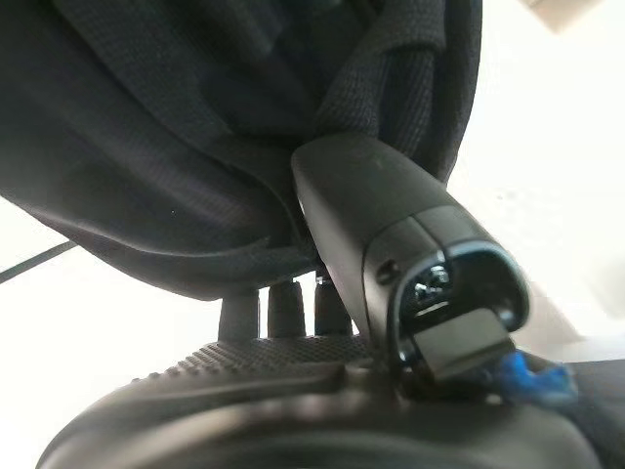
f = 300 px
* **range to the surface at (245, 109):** 10.2 cm
